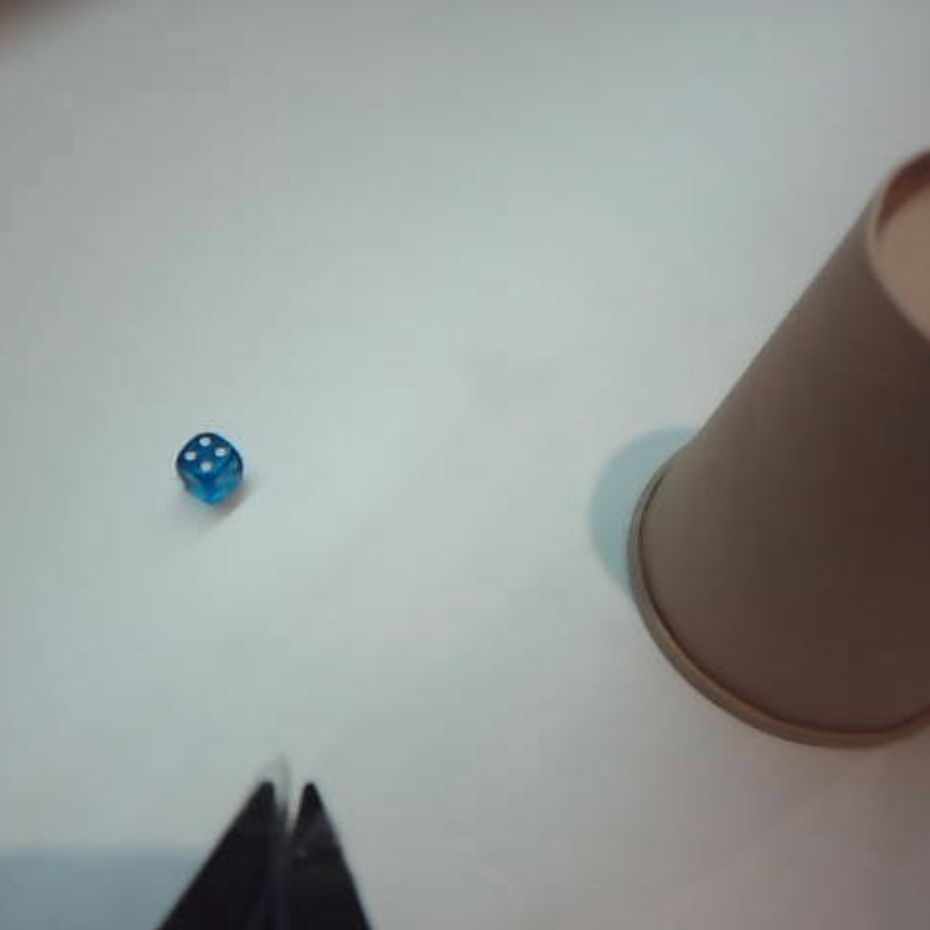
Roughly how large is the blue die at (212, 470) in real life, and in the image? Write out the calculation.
Real size ≈ 1.5 cm
Edges: (186, 444), (233, 491)
Apparent size = √((233 − 186)² + (491 − 444)²) = 66 px
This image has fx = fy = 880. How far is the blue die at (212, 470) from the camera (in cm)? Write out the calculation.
Depth = focal length × real size ÷ apparent size = 880 × 1.5 ÷ 66 = 20.0 cm
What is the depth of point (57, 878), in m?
0.165
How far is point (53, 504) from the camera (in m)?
0.208
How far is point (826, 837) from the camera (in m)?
0.167
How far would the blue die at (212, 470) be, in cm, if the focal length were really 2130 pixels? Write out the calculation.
Depth = focal length × real size ÷ apparent size = 2130 × 1.5 ÷ 66 = 48.4 cm
